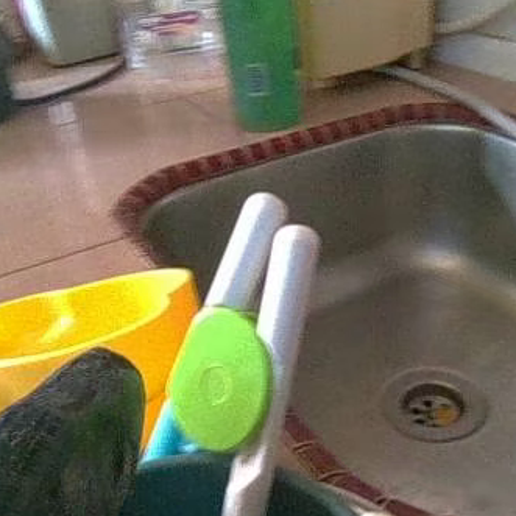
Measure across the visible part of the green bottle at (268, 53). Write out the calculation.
Physical span ≈ 5.5 cm
Endpoints: (228, 58), (294, 50)
Apparent span = √((294 - 228)² + (58 - 50)²) = 66 px
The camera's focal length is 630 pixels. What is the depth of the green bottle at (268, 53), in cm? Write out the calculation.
Distance from the camera = focal length × physical span / apparent span = 630 × 5.5 / 66 = 52.5 cm
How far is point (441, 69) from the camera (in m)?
0.630
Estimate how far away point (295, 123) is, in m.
0.548
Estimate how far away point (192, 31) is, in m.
0.737
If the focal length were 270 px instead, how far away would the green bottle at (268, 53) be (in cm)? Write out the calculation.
Distance from the camera = focal length × physical span / apparent span = 270 × 5.5 / 66 = 22.5 cm
